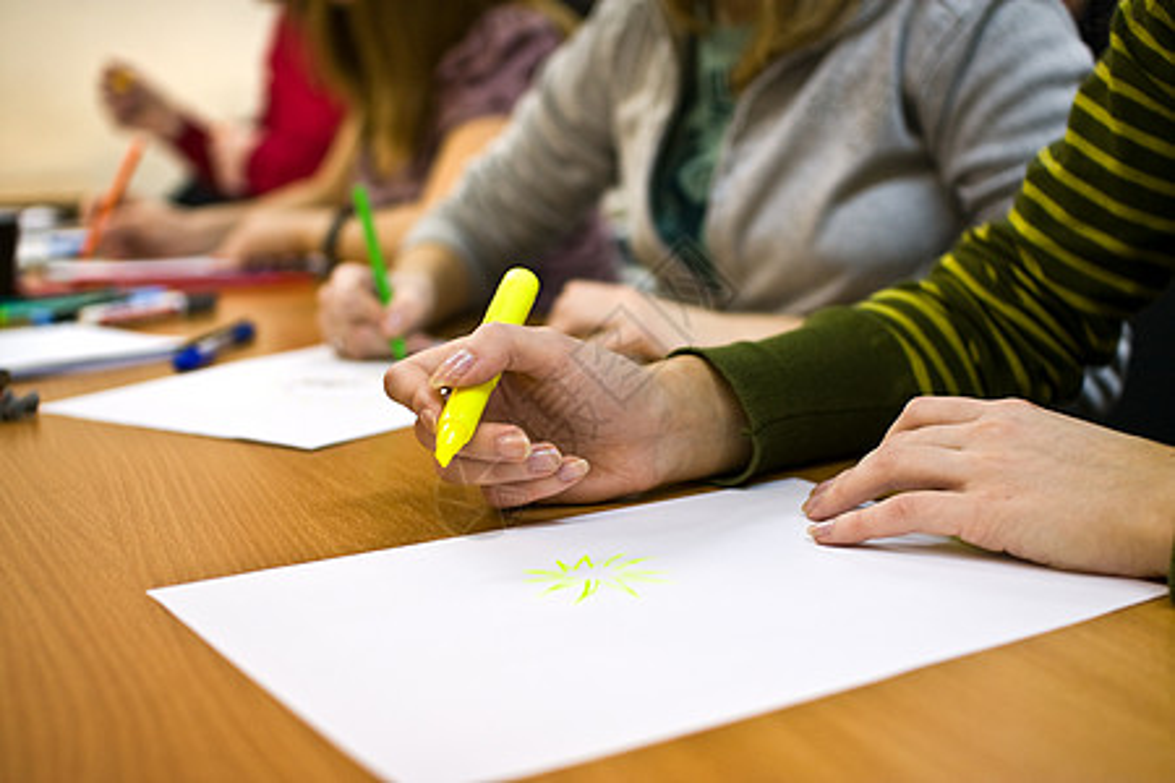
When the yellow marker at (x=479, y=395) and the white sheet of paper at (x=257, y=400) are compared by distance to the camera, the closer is the yellow marker.
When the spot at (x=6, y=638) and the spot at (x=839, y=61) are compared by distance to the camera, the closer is the spot at (x=6, y=638).
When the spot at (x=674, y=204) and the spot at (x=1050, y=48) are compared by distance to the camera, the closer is the spot at (x=1050, y=48).
